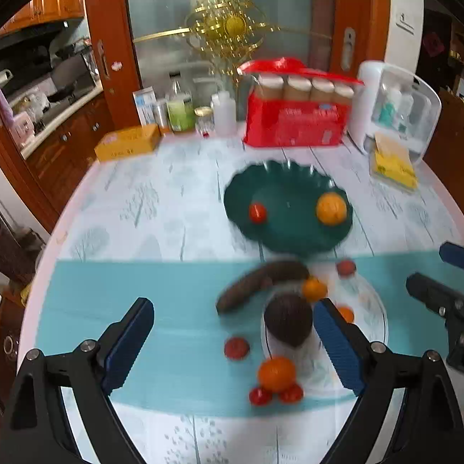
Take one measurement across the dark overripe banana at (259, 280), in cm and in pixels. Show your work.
Physical size ~ 13.4 cm
Edge pixels: (216, 300), (303, 262)
Size in the image = sqrt((303 - 216)**2 + (300 - 262)**2) = 95 px
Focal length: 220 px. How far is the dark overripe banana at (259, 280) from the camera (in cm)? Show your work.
Depth = focal length * physical size / size in the image = 220 * 13.4 / 95 = 31.0 cm
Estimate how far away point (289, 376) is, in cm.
21.0
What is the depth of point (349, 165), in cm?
49.4
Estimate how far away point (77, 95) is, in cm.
125.9
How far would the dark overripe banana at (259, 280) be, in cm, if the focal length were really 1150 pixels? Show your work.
Depth = focal length * physical size / size in the image = 1150 * 13.4 / 95 = 162.2 cm
